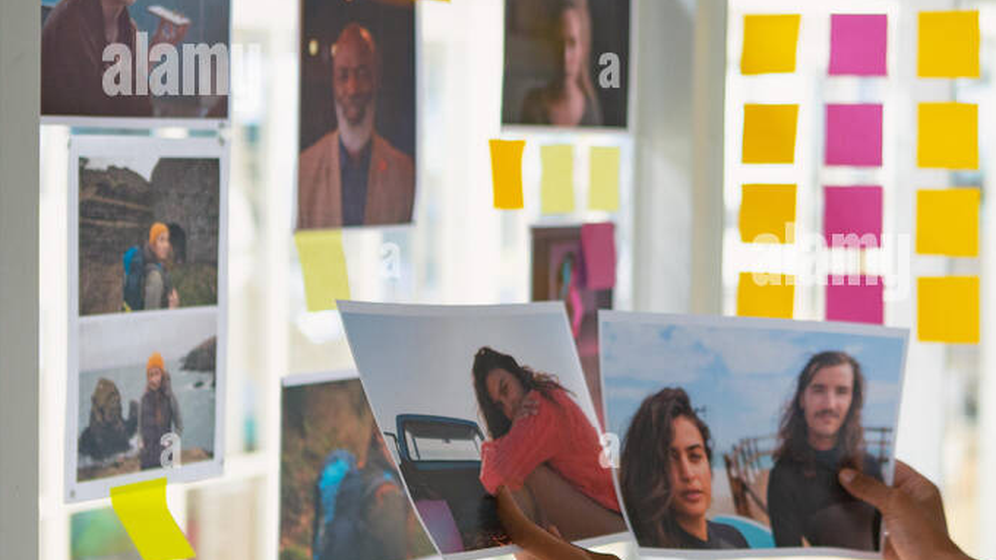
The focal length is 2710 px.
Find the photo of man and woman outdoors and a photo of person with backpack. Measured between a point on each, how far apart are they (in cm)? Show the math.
Photo of man and woman outdoors: pixel (752, 430), depth ≈ 252.3 cm
Photo of person with backpack: pixel (338, 492), depth ≈ 256.3 cm
Offset in the image plane ≈ 39.6 cm
Depth offset = 256.3 - 252.3 = 4.0 cm
Total distance = √(offset in the image plane² + depth offset²) = √(39.6² + 4.0²) = 39.8 cm
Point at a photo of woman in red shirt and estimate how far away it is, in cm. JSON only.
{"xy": [543, 449], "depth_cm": 244.2}
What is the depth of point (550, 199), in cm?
290.8
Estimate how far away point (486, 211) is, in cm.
282.2
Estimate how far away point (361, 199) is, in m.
2.576
